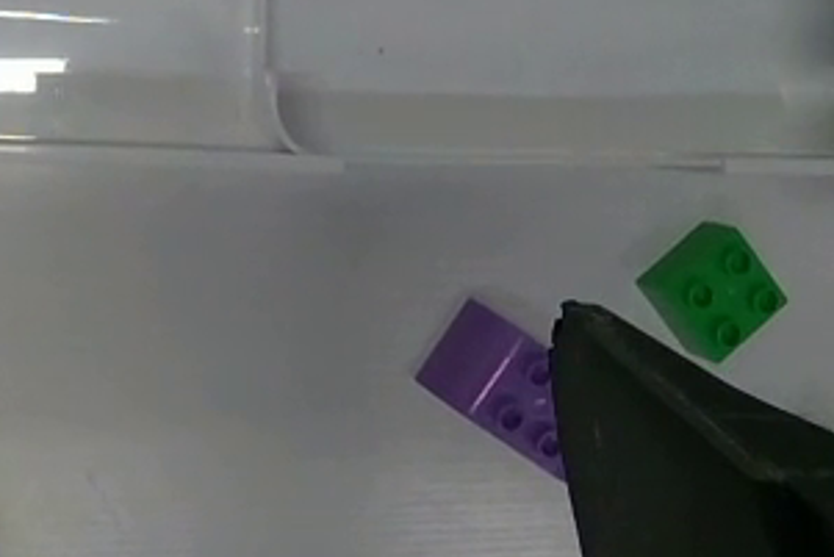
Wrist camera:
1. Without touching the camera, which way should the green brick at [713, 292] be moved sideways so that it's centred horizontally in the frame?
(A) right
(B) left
B
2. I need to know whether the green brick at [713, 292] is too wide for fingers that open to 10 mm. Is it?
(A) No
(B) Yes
B
